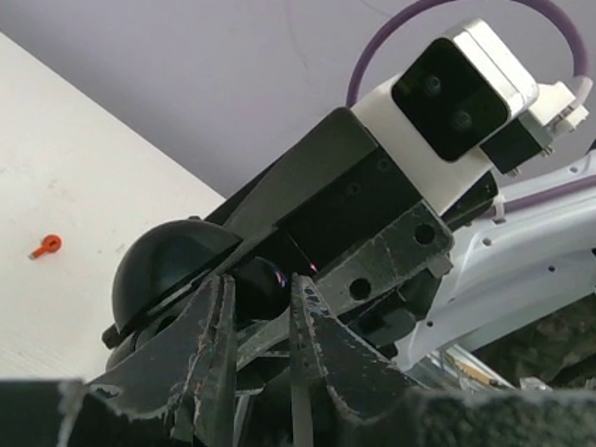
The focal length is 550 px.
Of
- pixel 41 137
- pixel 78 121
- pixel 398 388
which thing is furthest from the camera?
pixel 78 121

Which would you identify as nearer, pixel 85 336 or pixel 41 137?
pixel 85 336

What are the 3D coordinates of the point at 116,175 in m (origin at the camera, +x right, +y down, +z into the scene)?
(-0.208, -0.055, 0.619)

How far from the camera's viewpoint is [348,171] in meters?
0.210

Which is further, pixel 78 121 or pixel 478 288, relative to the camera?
pixel 78 121

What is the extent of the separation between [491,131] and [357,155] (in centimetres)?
5.1

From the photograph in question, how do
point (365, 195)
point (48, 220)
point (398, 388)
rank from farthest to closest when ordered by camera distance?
point (48, 220) → point (365, 195) → point (398, 388)

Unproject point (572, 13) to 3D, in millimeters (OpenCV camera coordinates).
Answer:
(306, -235, 631)

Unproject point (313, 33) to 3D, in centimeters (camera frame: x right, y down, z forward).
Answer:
(1.8, -22.8, 66.3)

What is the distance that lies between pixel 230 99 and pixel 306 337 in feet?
2.112

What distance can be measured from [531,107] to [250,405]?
0.397 m

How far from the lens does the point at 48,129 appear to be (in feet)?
1.945

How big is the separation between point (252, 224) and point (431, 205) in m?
0.083

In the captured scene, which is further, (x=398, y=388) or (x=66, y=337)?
(x=66, y=337)

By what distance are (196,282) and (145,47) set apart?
60.9 centimetres

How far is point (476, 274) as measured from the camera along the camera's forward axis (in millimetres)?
382

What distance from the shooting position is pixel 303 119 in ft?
2.357

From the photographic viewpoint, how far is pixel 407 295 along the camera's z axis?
1.130 ft

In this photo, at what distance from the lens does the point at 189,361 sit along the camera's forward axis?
0.087 m

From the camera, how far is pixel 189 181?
27.88 inches

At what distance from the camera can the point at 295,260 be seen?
22.6 centimetres

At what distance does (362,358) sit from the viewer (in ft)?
0.294

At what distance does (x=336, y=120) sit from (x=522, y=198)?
230 mm
